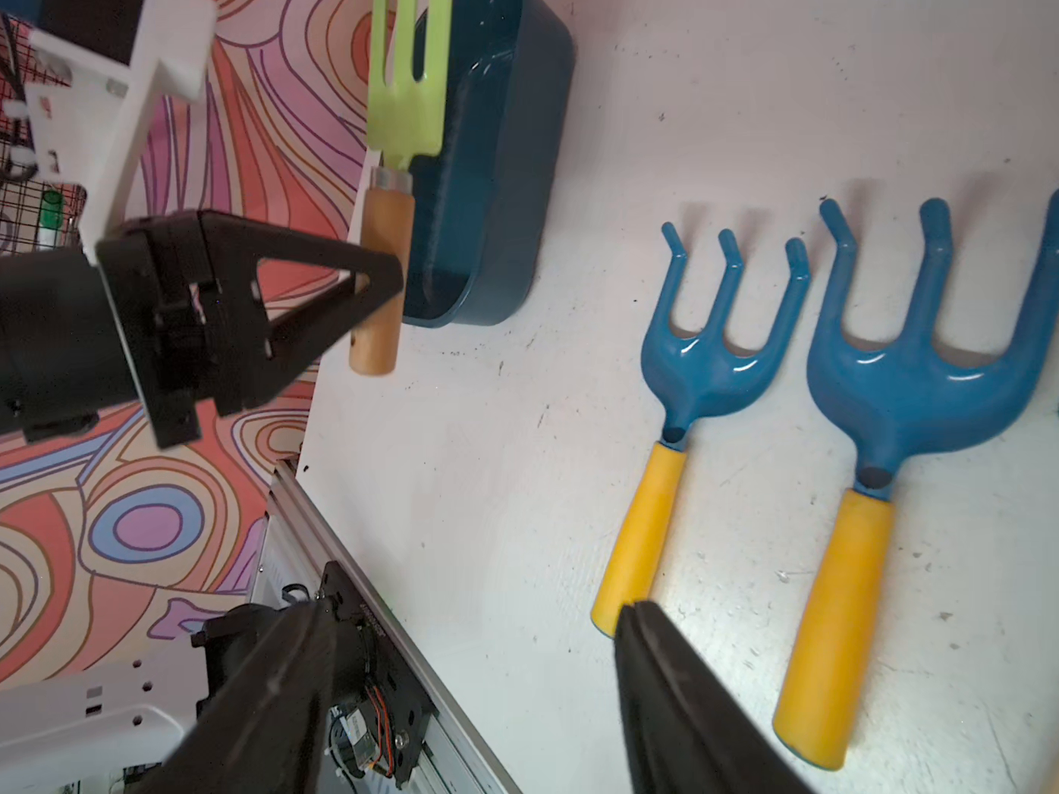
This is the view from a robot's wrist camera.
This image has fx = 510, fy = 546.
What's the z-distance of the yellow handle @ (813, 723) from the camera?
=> 20.3cm
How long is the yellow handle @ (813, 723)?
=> 10.1cm
